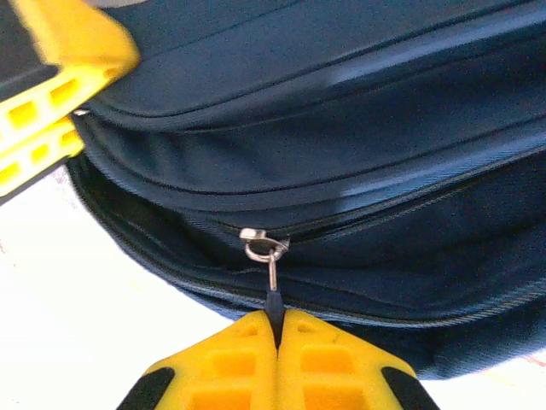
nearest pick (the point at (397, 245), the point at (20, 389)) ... the point at (397, 245)
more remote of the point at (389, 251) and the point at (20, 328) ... the point at (20, 328)
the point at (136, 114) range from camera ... 104 millimetres
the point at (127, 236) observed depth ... 124 millimetres
